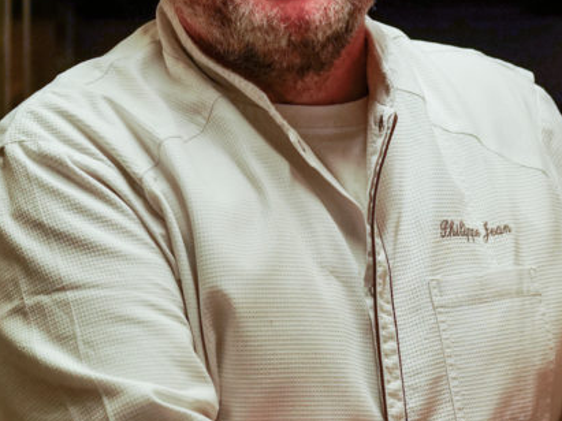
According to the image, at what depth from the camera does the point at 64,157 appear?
3.74 feet

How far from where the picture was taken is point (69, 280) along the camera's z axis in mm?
1086

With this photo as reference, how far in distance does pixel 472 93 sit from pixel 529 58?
132 centimetres

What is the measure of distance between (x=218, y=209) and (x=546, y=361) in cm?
38

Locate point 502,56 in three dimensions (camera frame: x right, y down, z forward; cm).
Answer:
(48, -33, 266)

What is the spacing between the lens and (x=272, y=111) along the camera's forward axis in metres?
1.20

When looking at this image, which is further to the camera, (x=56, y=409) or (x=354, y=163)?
(x=354, y=163)

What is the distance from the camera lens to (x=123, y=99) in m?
1.21

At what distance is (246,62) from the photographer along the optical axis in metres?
1.22

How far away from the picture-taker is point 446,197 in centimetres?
127

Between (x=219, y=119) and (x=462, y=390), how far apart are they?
13.9 inches

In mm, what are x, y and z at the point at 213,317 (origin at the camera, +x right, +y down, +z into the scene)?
(-59, 97, 1149)

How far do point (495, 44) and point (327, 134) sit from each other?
4.82ft

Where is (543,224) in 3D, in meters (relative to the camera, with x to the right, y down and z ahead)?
(0.28, 0.02, 1.31)

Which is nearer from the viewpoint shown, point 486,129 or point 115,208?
point 115,208

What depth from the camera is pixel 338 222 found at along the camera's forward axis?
1214 millimetres

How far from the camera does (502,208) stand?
130cm

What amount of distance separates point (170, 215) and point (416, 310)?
25cm

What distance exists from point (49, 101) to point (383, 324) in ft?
1.25

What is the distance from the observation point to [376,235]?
3.95ft

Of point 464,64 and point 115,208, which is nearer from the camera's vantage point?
point 115,208
